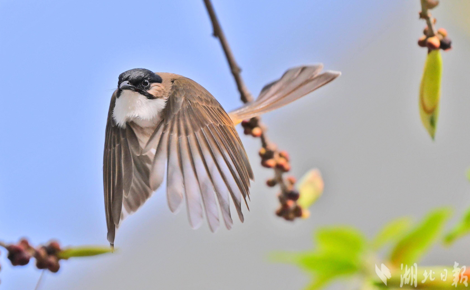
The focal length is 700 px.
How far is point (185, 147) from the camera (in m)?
0.407
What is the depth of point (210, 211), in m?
0.373
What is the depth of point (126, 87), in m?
0.440
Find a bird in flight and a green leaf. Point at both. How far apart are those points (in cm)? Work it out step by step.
Bird in flight: at (185, 142), depth ≈ 40.9 cm
Green leaf: at (430, 91), depth ≈ 35.3 cm
Difference in the image plane ≈ 13.0 cm
Depth difference = 40.9 - 35.3 = 5.6 cm
Total distance = √(difference in the image plane² + depth difference²) = √(13.0² + 5.6²) = 14.2 cm
